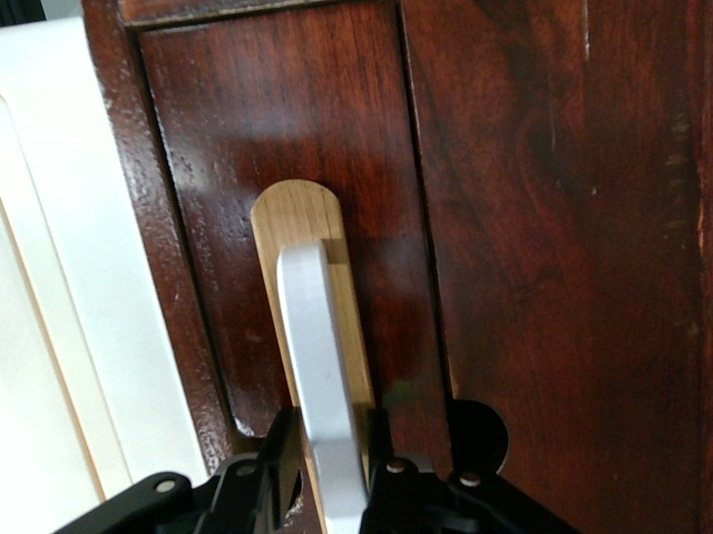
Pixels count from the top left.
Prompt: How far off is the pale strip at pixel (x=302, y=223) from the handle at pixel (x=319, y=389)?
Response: 0.054 metres

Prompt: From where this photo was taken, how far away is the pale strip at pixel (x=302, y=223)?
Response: 0.143 metres

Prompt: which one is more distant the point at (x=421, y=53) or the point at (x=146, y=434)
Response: the point at (x=146, y=434)

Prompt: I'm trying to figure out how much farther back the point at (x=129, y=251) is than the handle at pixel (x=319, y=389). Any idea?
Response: 0.020 metres

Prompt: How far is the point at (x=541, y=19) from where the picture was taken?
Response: 0.137 metres

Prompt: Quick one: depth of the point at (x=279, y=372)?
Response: 0.158 metres

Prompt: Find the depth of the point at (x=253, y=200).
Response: 0.144 metres

